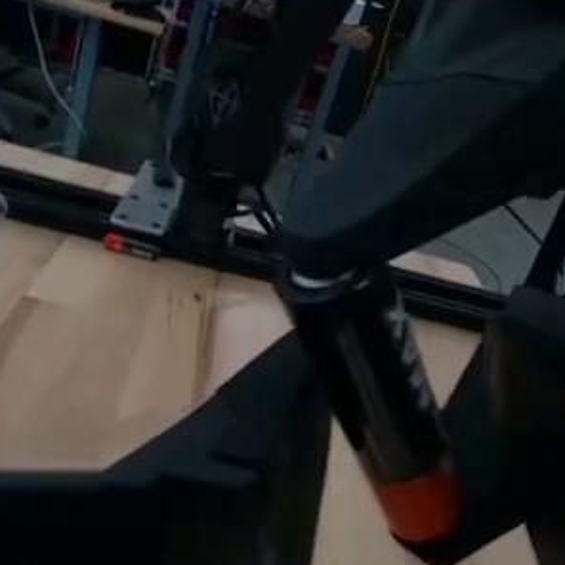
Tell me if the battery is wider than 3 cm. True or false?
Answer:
False
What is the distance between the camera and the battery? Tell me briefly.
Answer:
Estimated at 7.4 cm.
